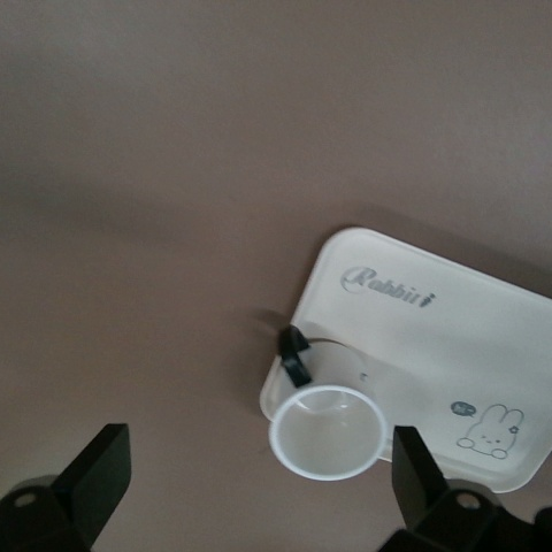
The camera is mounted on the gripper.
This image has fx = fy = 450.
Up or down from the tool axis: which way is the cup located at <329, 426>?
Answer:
down
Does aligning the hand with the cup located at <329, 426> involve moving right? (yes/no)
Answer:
yes
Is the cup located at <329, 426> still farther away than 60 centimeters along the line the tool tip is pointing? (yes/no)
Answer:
no
